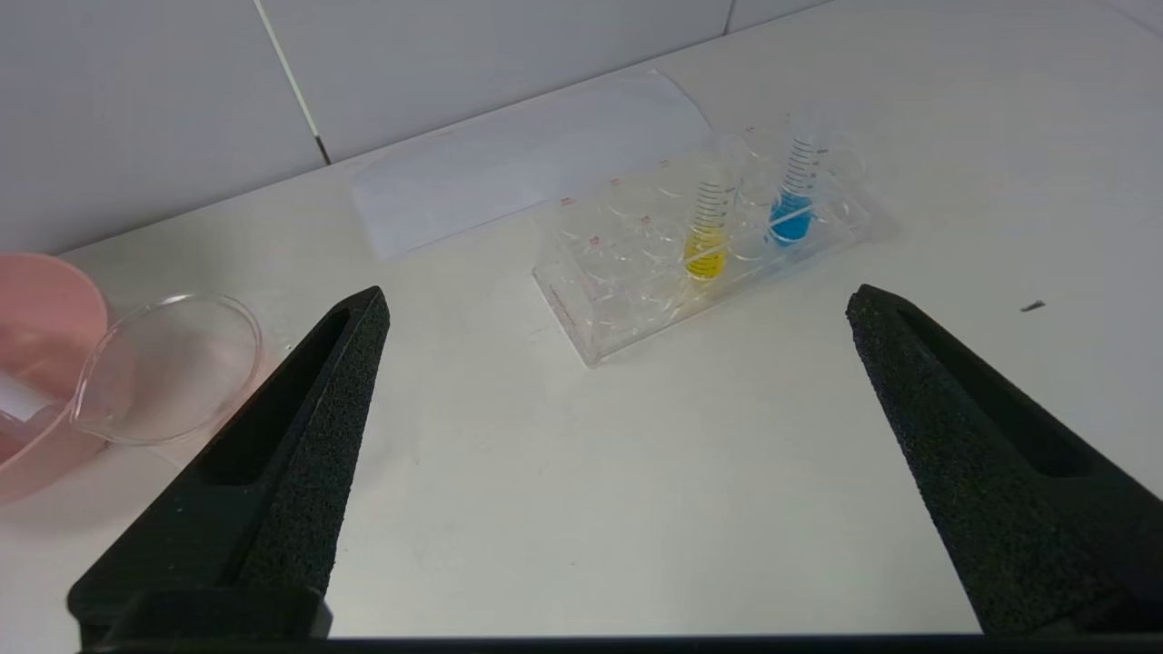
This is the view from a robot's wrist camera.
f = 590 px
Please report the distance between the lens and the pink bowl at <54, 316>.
Somewhere near 14.5 in.
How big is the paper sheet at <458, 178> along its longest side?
Around 11.9 in, longest side.
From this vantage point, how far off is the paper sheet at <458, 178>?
Around 18.6 in.
